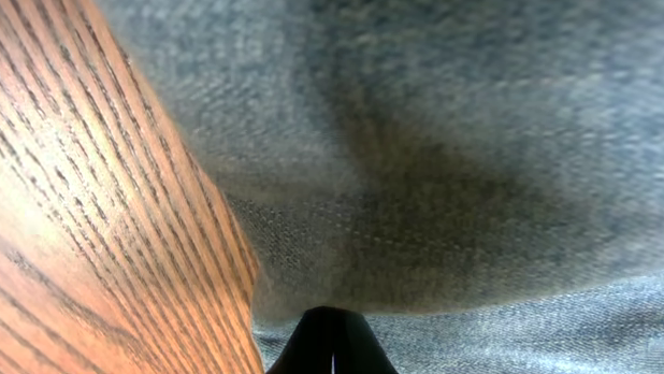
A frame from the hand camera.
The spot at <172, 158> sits 77 millimetres from the camera.
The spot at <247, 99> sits 68 millimetres from the camera.
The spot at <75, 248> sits 83 millimetres from the camera.
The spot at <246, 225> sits 88 millimetres from the camera.
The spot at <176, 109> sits 70 millimetres from the camera.
